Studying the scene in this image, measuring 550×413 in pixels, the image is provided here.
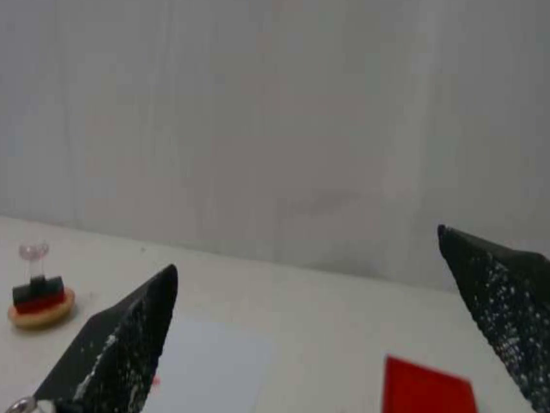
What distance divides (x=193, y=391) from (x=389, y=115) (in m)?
0.378

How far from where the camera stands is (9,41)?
0.578 metres

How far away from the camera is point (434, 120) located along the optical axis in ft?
1.469

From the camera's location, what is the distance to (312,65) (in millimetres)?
471

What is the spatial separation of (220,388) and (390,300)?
286 millimetres

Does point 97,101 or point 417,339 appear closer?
point 417,339

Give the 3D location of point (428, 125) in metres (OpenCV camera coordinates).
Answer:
(0.226, -0.090, 0.451)

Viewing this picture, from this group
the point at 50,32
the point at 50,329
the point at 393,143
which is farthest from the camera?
the point at 50,32

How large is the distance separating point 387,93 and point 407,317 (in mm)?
248

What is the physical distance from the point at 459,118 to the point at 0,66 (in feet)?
2.604

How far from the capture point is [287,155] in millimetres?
504

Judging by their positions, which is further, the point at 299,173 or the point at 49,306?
the point at 299,173

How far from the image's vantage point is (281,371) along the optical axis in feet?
1.137

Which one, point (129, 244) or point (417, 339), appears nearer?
point (417, 339)

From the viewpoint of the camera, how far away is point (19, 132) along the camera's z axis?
61.1cm

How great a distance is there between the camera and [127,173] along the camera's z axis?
22.58 inches

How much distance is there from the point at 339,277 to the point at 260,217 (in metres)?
0.152

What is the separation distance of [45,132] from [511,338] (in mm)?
724

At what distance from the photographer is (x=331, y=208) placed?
50.5 centimetres

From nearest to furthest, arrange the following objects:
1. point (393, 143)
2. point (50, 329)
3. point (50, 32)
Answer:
point (50, 329) < point (393, 143) < point (50, 32)

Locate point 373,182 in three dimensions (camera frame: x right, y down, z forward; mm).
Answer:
(154, -28, 483)

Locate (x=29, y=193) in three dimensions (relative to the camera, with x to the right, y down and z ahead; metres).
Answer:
(-0.482, -0.019, 0.631)

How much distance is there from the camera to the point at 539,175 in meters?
0.430
